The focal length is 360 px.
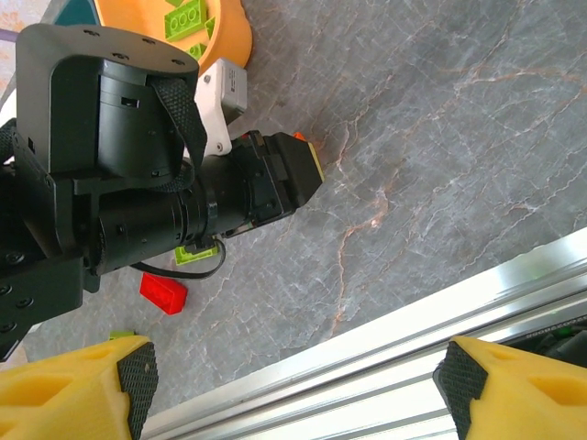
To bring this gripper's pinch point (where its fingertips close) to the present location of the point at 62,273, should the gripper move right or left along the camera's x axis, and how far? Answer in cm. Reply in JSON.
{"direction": "left", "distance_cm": 10.4}

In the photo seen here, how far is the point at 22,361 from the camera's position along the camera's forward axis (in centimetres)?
74.3

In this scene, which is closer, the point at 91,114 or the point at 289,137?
the point at 91,114

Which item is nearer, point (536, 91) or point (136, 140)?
point (136, 140)

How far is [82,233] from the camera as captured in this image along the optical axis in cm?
17.4

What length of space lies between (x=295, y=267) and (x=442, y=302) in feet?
0.463

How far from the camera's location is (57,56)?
0.427 feet

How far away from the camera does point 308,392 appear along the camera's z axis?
358 millimetres

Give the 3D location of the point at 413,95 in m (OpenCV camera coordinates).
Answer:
(0.096, -0.101, 0.296)

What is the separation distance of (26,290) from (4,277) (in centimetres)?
1.2

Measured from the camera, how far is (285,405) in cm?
37.2

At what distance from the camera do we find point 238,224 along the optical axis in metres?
0.258

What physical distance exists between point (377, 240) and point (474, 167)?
9.8 cm

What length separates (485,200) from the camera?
270mm

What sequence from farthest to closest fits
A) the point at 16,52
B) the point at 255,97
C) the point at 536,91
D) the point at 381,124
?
the point at 255,97
the point at 381,124
the point at 536,91
the point at 16,52

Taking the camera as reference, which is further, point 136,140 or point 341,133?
point 341,133

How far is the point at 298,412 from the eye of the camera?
36.3cm

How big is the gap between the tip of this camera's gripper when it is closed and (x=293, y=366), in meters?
0.298

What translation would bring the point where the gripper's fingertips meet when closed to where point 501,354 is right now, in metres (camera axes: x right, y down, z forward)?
(0.045, -0.005, -0.015)

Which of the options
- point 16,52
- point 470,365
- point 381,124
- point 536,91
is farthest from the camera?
point 381,124

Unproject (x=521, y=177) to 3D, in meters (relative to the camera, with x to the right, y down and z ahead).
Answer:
(0.162, -0.029, 0.256)

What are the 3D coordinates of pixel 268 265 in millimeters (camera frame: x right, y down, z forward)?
(-31, 51, 380)

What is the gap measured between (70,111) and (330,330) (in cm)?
28.0

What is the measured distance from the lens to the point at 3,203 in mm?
162

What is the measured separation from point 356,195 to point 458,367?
24.7 cm

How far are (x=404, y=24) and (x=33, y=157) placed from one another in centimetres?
28.4

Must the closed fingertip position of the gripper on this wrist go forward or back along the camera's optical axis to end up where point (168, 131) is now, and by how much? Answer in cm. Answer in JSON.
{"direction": "forward", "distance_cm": 7.4}
